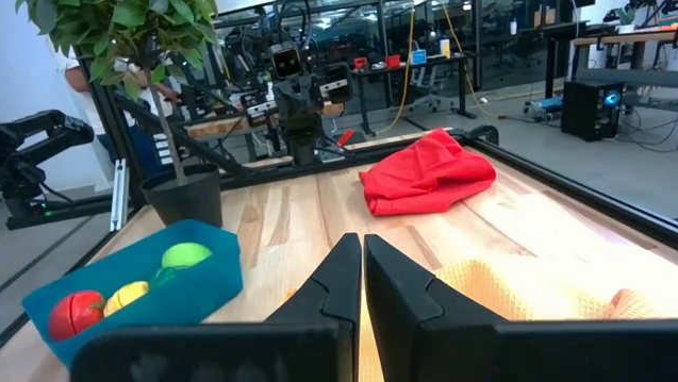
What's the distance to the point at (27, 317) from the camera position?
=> 0.416 meters
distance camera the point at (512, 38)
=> 4.440 meters
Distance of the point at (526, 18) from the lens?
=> 4.043 meters
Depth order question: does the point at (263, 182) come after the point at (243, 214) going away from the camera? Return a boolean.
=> true
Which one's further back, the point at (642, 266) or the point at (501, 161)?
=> the point at (501, 161)
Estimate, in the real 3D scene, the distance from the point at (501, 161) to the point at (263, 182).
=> 0.483 meters
